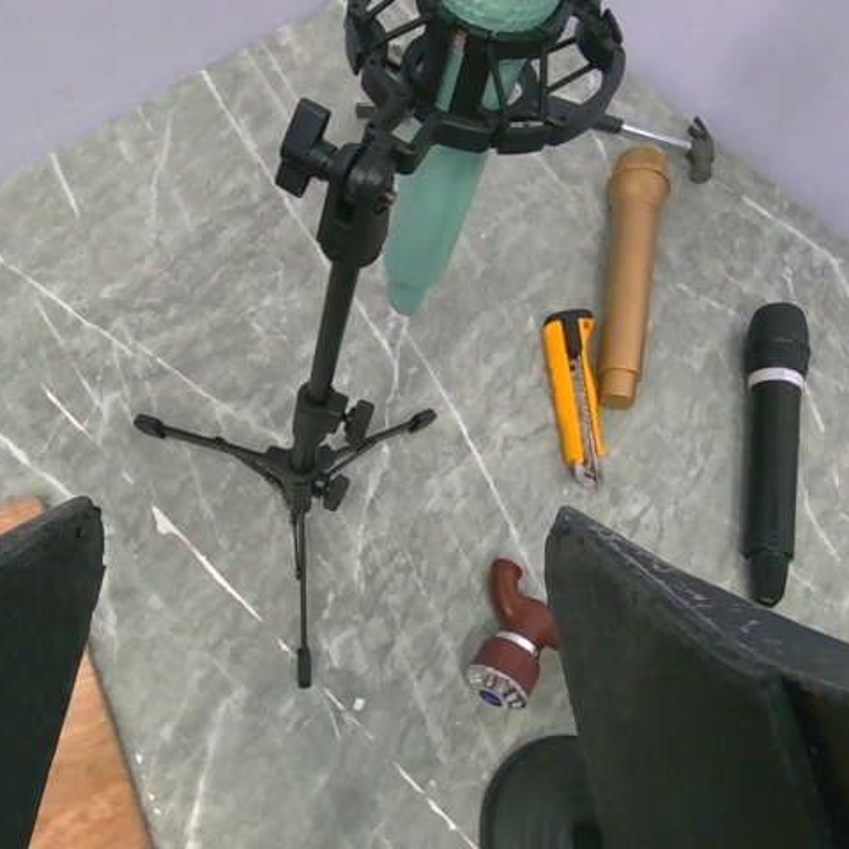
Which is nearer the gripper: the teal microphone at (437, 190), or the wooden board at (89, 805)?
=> the teal microphone
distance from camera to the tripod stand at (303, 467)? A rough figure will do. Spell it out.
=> four hundred nineteen millimetres
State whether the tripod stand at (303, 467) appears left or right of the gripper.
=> left
